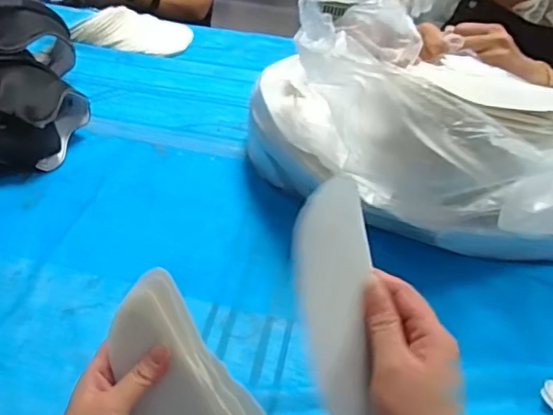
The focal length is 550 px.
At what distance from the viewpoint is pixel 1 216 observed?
2.048 feet

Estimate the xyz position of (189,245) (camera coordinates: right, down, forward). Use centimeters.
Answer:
(-10.4, 4.5, 62.8)

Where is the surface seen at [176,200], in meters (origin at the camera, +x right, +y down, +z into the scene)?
(-0.130, -0.009, 0.687)

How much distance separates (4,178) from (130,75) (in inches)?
14.16

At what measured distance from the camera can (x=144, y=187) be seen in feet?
2.299

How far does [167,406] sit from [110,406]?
0.048 meters

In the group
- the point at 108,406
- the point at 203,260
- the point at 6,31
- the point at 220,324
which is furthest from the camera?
the point at 6,31

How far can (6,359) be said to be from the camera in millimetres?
465

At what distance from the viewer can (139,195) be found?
687 mm

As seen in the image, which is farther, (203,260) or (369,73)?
(203,260)

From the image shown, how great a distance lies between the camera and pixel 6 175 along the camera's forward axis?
68.3 cm

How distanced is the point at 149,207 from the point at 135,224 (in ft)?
0.117

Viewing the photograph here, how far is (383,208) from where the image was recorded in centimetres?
60.0

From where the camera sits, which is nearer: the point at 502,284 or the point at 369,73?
the point at 369,73

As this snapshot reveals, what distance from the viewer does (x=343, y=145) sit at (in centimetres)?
59.4

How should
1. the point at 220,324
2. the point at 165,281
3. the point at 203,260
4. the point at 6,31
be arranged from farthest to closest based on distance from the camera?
the point at 6,31, the point at 203,260, the point at 220,324, the point at 165,281

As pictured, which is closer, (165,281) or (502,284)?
(165,281)

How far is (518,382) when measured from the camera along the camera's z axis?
0.542m

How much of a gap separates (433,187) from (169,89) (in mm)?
534

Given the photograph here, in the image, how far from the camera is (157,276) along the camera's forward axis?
0.366 metres

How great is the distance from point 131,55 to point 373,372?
857mm

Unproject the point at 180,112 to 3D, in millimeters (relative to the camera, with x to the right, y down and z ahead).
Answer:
(-160, -154, 882)

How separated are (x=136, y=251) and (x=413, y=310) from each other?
0.343m
